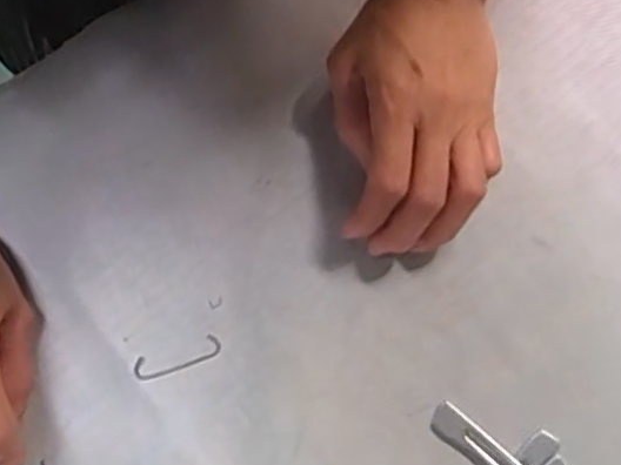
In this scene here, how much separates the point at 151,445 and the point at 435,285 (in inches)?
5.83

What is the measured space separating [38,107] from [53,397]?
0.473 ft

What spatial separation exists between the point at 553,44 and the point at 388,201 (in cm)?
13.2

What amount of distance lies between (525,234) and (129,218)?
0.195m

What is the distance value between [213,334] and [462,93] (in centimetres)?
16.3

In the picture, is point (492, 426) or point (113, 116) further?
point (113, 116)

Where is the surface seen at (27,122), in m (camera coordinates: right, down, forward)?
(-0.143, -0.057, 0.390)

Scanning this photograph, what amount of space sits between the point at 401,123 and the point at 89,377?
18.8 cm

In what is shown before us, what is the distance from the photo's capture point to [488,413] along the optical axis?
0.332 metres

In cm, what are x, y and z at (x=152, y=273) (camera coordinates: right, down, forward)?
(-7.5, 1.9, 37.0)

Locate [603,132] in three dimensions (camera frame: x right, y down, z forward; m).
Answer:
(0.149, -0.050, 0.354)

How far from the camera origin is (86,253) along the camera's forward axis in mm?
376

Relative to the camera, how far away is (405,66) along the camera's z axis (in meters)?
0.319

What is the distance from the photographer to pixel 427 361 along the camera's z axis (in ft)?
1.121

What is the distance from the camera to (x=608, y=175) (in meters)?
0.348

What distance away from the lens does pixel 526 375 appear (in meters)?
0.334

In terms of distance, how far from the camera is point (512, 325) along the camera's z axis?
0.339 meters

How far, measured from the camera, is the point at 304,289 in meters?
0.357

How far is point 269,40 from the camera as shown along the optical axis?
383 millimetres

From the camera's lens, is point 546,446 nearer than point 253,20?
Yes
